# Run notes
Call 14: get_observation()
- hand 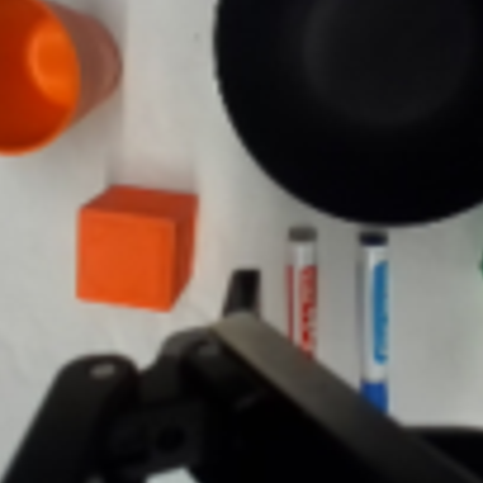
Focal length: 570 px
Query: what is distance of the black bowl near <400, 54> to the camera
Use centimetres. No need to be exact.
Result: 31
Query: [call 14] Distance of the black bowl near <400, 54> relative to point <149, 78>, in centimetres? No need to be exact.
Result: 15
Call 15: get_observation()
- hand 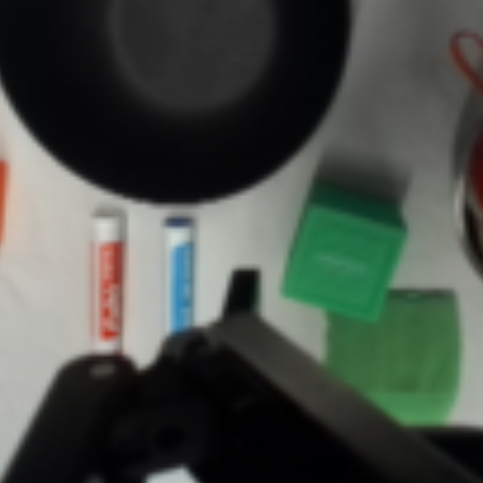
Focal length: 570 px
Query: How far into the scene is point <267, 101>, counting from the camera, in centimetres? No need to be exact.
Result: 32
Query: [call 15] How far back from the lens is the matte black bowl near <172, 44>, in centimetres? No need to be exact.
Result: 32
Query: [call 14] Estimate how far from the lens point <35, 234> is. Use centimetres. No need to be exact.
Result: 38
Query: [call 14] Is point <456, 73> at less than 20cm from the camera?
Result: nope
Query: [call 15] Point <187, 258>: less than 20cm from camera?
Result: nope
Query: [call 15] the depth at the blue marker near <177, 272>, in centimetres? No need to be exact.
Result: 35
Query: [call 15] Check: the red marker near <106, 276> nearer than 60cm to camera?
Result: yep
